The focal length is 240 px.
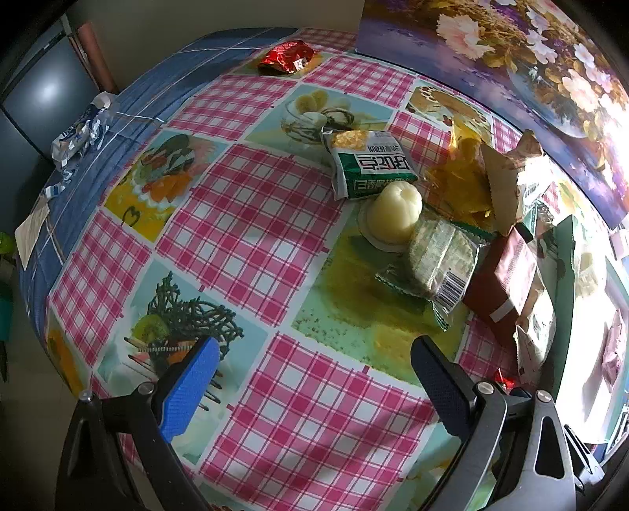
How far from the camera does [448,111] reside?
0.705 ft

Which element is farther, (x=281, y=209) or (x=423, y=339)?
(x=281, y=209)

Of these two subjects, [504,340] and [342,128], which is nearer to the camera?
[504,340]

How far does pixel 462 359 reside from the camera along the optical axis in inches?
5.46

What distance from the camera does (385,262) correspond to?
0.161 metres

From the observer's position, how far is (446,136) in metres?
0.199

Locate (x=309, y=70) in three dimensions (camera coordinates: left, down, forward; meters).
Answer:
(0.005, -0.264, 0.239)

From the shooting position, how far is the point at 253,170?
185 millimetres

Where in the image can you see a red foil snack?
(284, 56)

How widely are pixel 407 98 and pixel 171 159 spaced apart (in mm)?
275

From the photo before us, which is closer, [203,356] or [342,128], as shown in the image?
[203,356]

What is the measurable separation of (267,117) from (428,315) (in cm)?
23.2

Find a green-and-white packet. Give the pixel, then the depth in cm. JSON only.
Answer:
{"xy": [372, 165], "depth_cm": 15.2}

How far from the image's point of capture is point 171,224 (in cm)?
17.3

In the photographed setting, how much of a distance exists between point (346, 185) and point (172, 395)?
151mm

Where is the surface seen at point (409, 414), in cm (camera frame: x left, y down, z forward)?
(-6.3, 9.6, 12.9)

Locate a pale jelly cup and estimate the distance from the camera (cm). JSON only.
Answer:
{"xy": [395, 210], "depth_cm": 13.8}

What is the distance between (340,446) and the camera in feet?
0.405

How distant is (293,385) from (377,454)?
76 millimetres

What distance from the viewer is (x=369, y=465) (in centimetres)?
11.8
